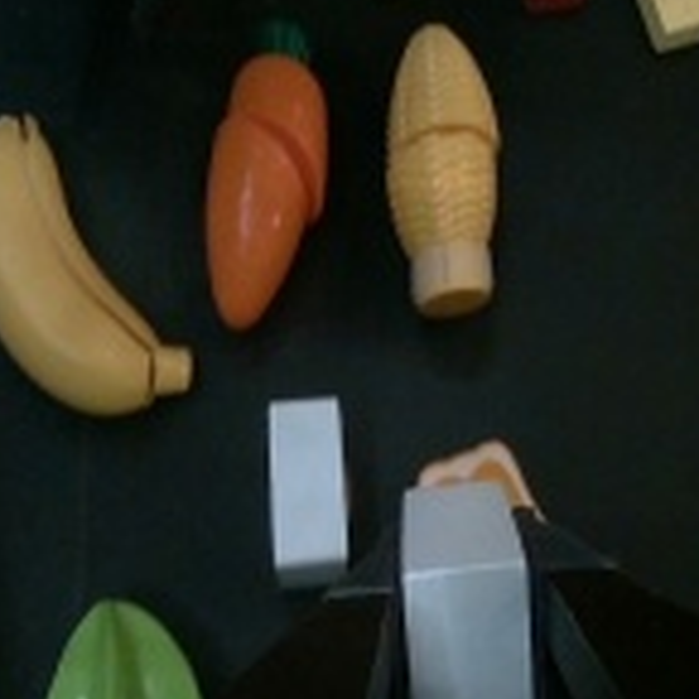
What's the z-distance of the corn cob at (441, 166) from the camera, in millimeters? approximately 239 millimeters
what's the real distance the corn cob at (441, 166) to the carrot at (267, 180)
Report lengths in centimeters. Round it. approximately 5 centimeters
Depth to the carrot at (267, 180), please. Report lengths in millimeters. approximately 238 millimeters
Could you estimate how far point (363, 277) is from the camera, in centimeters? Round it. approximately 26 centimeters
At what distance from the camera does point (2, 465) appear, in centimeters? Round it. approximately 24 centimeters
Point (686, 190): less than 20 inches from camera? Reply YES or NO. YES
